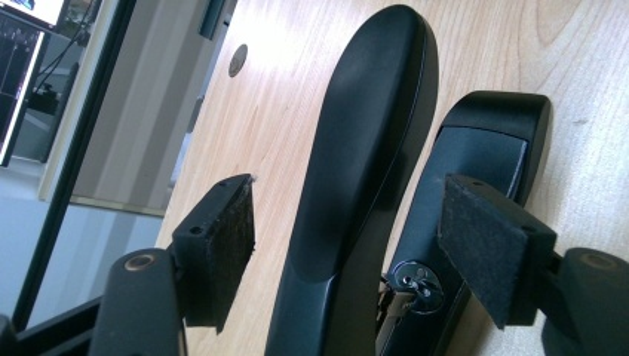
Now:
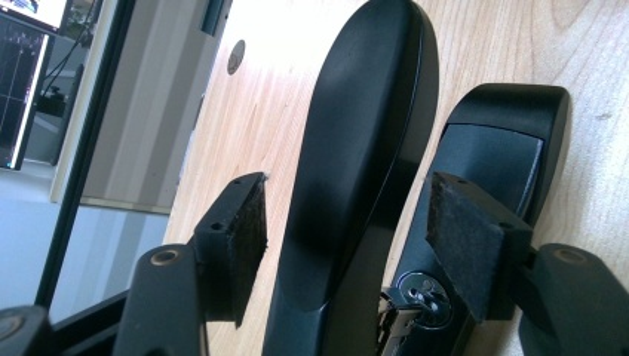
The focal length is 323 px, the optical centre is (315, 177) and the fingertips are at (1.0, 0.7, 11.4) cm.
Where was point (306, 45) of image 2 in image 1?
[308, 51]
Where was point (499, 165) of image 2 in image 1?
[487, 164]
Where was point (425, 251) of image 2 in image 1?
[419, 242]
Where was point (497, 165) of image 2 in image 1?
[486, 164]
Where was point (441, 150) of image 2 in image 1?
[436, 150]
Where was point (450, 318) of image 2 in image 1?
[441, 303]
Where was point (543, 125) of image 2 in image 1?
[527, 128]
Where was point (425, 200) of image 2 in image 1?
[422, 197]
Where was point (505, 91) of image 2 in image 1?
[494, 98]
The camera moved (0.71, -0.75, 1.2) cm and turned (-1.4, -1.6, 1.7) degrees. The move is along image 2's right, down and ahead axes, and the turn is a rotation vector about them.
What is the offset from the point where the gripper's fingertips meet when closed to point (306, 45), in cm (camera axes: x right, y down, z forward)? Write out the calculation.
In image 1: (308, 51)
Lens distortion: small
With the camera's turn undone = (308, 51) rotated by (1.4, 1.6, -1.7) degrees = (313, 42)
Shift in x = 313 - 306 = 7 px, too small to triangulate
Depth: about 30.5 cm
Right of the camera = (x - centre x) * depth / focal length = (306 - 315) * 30.5 / 323 = -0.8 cm
Down from the camera = (y - centre y) * depth / focal length = (45 - 177) * 30.5 / 323 = -12.5 cm
Offset = (right, down, depth) - fingertips = (-0.8, -12.5, 30.5) - (1.0, 0.7, 11.4) = (-1.8, -13.2, 19.1) cm
Between the fingers? no
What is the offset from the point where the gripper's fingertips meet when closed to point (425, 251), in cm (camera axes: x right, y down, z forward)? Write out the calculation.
In image 1: (419, 242)
Lens distortion: small
With the camera's turn undone = (419, 242) rotated by (1.4, 1.6, -1.7) degrees = (430, 231)
Shift in y = 231 - 251 = -20 px
Pixels from centre = 231 - 177 = 54 px
Depth = (focal length * move down - pixels from centre * move ahead) / shift = (323 * (-0.75) - 54 * 1.2) / (-20) = (-242.25 - 64.8) / (-20) = -307.05 / (-20) = 15.4 cm
Right of the camera = (x - centre x) * depth / focal length = (425 - 315) * 15.4 / 323 = 5.2 cm
Down from the camera = (y - centre y) * depth / focal length = (251 - 177) * 15.4 / 323 = 3.5 cm
Offset = (right, down, depth) - fingertips = (5.2, 3.5, 15.4) - (1.0, 0.7, 11.4) = (4.2, 2.8, 4.0) cm
Between the fingers? no
